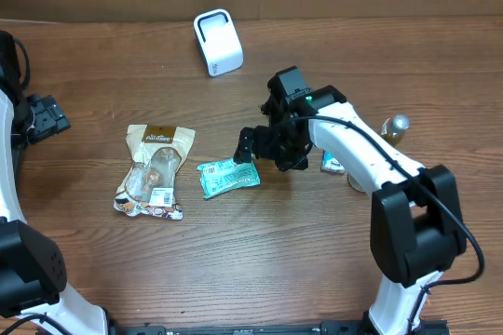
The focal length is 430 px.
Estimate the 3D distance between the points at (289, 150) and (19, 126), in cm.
44.1
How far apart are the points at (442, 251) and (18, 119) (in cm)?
58.6
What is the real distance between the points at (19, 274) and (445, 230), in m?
0.478
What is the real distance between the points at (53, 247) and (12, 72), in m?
0.235
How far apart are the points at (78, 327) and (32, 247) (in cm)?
21.1
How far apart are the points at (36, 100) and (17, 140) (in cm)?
7.6
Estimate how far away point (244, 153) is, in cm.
79.3
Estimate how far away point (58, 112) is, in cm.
71.9
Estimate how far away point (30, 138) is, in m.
0.677
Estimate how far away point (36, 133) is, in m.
0.681
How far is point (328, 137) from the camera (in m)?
0.592
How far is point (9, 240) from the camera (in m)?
0.420
